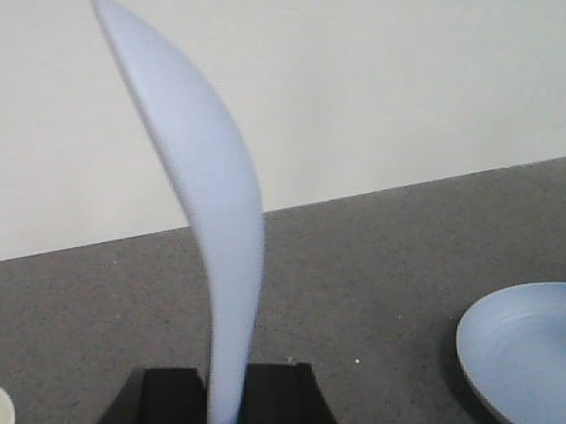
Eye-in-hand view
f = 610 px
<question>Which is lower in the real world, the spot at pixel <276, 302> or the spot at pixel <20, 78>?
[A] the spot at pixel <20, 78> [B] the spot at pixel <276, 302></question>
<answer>B</answer>
